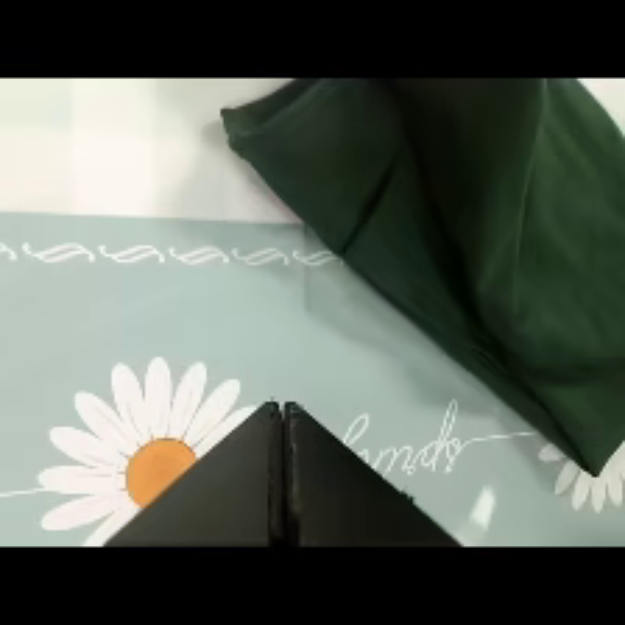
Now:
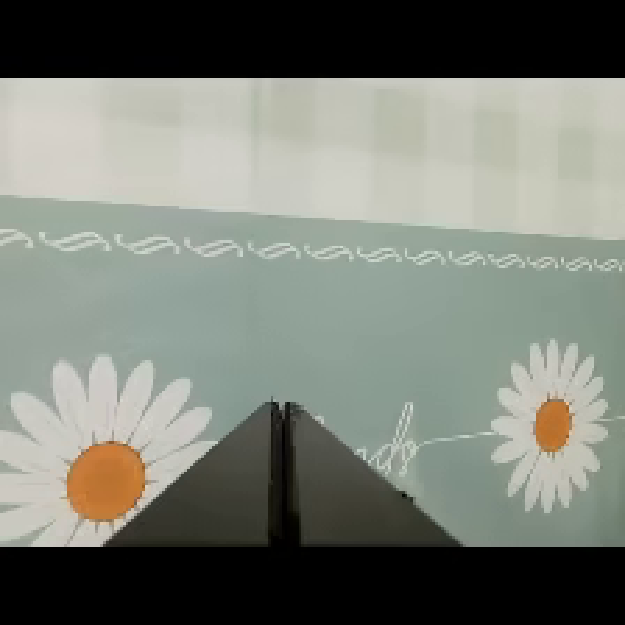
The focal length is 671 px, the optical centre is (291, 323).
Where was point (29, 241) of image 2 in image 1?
[90, 255]
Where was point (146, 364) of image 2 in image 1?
[198, 366]
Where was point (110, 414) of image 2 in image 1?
[165, 412]
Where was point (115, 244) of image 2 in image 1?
[169, 255]
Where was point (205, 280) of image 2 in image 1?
[252, 287]
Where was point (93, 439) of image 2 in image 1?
[150, 435]
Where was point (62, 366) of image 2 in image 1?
[121, 368]
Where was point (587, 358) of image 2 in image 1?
out of view
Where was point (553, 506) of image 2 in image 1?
[604, 504]
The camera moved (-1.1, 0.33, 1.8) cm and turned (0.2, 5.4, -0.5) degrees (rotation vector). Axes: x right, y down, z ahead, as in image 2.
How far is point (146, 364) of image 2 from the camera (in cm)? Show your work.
Same point in image 1: (198, 366)
Lens distortion: small
With the camera's turn undone = (198, 366) rotated by (-0.2, -5.4, 0.5) degrees = (132, 368)
Shift in x = 132 - 146 = -14 px
Pixels from centre = 132 - 291 = -159 px
Depth = (focal length × move right - pixels from centre × move ahead) / shift = (671 × (-1.1) - (-159) × 1.8) / (-14) = (-738.1 - (-286.2)) / (-14) = -451.9 / (-14) = 32.3 cm
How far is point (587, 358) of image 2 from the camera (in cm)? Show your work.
Same point in image 1: out of view, so can't triangulate
Depth by eye ≈ 49.3 cm
